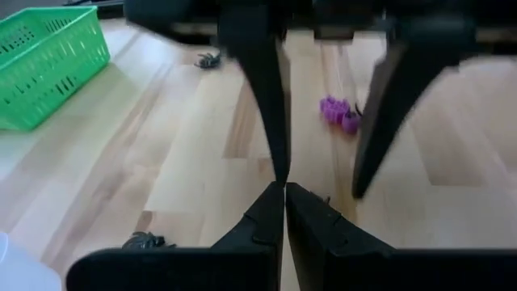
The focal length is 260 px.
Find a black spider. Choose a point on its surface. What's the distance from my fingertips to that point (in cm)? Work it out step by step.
Where the fingertips would meet: at (285, 193), depth ~ 11.0 cm
Black spider: at (208, 63), depth ~ 27.0 cm
Ahead = object depth - fingertip depth = 27.0 - 11.0 = 16.0 cm
Right of the fingertips ~ -6.4 cm
Down from the fingertips ~ -10.6 cm
Straight-line distance = sqrt(ahead**2 + right**2 + down**2) = sqrt(16.0**2 + (-6.4)**2 + (-10.6)**2) = 20.2 cm
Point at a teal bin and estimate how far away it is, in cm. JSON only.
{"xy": [54, 53], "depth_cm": 24.1}
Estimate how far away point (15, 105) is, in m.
0.22
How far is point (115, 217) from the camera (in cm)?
16.5
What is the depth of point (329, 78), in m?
0.23
